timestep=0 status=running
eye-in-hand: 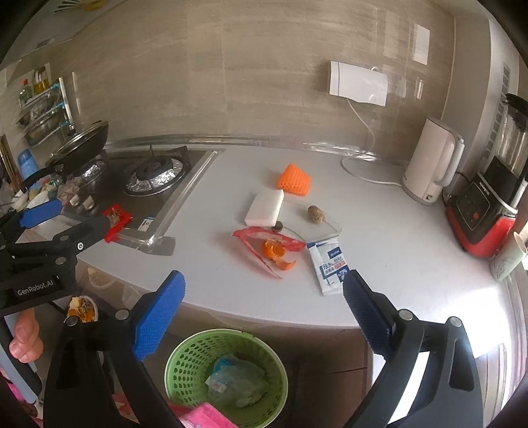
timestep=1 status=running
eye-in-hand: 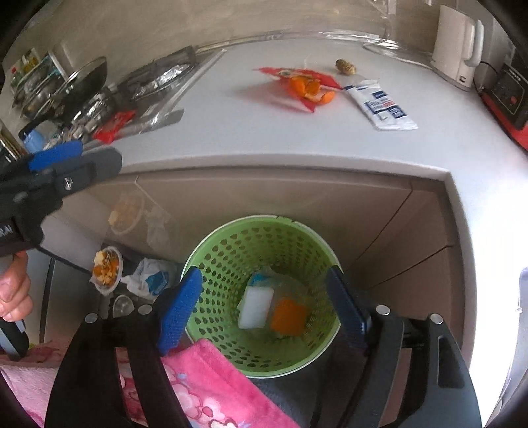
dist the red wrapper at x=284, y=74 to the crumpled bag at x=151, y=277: 99.5 cm
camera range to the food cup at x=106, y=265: 85.9 cm
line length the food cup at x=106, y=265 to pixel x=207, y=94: 106.3 cm
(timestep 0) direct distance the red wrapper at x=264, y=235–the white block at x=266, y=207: 7.9 cm
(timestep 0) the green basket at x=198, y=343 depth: 40.3 cm
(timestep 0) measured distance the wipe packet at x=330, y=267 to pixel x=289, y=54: 60.3 cm
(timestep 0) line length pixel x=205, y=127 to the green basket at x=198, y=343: 70.8 cm
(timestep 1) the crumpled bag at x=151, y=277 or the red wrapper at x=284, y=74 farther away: The crumpled bag
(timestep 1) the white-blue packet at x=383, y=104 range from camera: 21.9 cm
